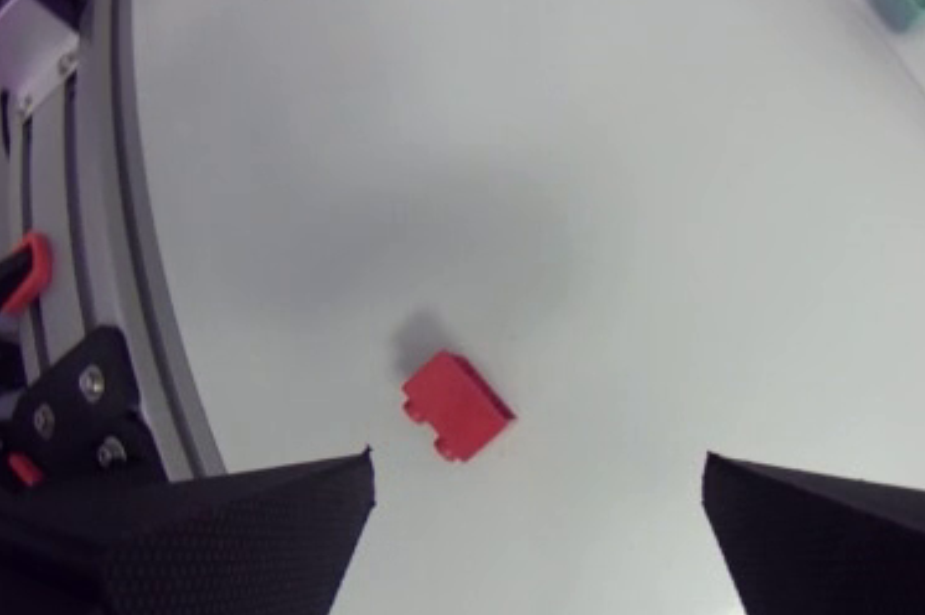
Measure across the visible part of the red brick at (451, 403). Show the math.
True size ≈ 3.3 cm
Opposite edges: (418, 366), (487, 444)
Size in the image = √((487 − 418)² + (444 − 366)²) = 104 px
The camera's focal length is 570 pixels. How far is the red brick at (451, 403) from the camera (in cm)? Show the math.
Depth = focal length × true size / size in the image = 570 × 3.3 / 104 = 18.1 cm
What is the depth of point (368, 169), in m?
0.218
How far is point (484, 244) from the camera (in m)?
0.211
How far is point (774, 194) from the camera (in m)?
0.207
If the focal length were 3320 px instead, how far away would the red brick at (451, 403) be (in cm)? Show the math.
Depth = focal length × true size / size in the image = 3320 × 3.3 / 104 = 105.3 cm
